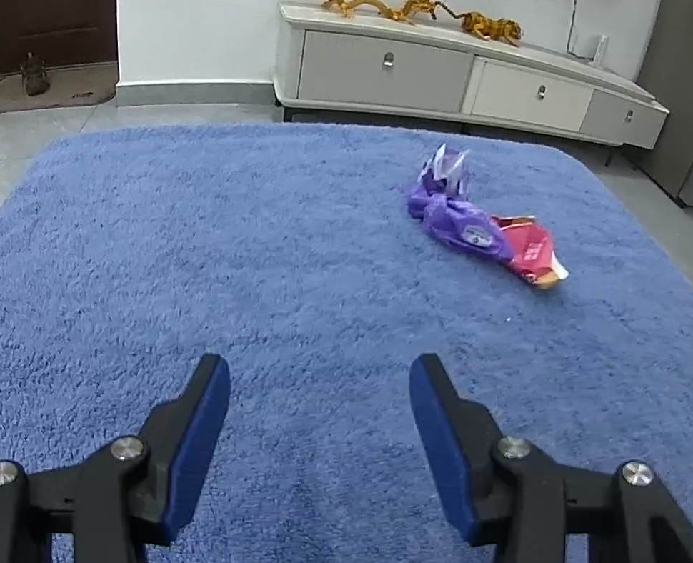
the crumpled purple wrapper located at column 452, row 214 depth: 28.1 centimetres
the blue rug located at column 198, row 268 distance from lens: 24.9 centimetres
farther one between the pink-red snack packet located at column 532, row 253 and the spot at pixel column 654, row 448: the pink-red snack packet located at column 532, row 253
distance camera to the low white TV cabinet located at column 463, row 82: 136.6 centimetres
the spot at pixel column 512, row 61 distance to camera: 133.5 centimetres
the crumpled purple wrapper located at column 452, row 214 to the pink-red snack packet located at column 532, row 253 dist: 6.1 centimetres
true distance the spot at pixel column 512, row 61 to the blue rug located at column 198, row 268: 149.2 centimetres
deeper of the spot at pixel column 19, row 372 and the spot at pixel column 466, row 74: the spot at pixel column 466, row 74
